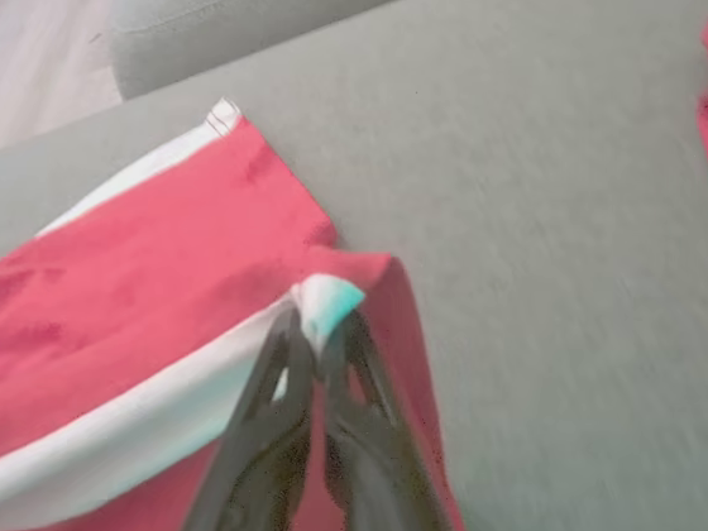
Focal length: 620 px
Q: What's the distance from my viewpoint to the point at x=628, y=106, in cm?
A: 26.7
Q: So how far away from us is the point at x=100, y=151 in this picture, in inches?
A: 15.7
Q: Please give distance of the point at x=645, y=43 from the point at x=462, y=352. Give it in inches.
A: 6.7
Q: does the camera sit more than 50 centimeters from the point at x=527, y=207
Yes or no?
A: no
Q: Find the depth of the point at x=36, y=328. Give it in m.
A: 0.284
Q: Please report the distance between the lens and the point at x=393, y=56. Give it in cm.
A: 34.6
